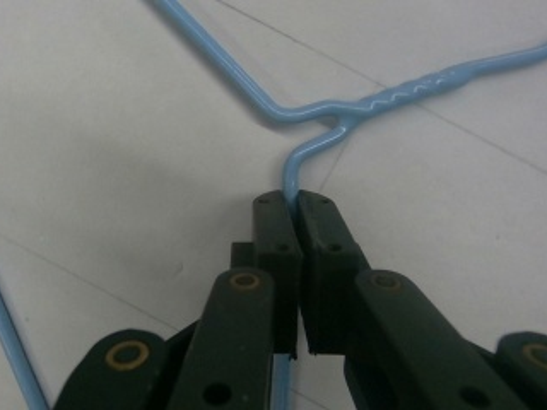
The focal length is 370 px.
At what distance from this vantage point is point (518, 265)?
0.111 metres

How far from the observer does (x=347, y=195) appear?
0.359 feet

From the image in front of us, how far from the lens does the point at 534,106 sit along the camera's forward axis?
0.353ft

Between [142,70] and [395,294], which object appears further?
[142,70]

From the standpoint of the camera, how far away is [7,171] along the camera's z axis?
0.107m

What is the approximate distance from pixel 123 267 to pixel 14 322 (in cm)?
4.0

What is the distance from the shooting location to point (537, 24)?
10.6 cm

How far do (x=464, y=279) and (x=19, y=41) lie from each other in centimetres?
14.8

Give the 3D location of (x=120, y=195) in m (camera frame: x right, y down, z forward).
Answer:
(-0.046, -0.003, 0.108)

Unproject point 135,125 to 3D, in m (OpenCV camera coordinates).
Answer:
(-0.040, -0.023, 0.107)

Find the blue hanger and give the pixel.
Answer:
(339, 117)

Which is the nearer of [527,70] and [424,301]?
[424,301]

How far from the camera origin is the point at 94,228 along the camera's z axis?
109mm

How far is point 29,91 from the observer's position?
0.106 metres

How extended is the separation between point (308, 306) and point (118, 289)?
0.210 ft

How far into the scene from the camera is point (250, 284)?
0.067m

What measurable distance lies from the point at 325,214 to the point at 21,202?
0.091 metres
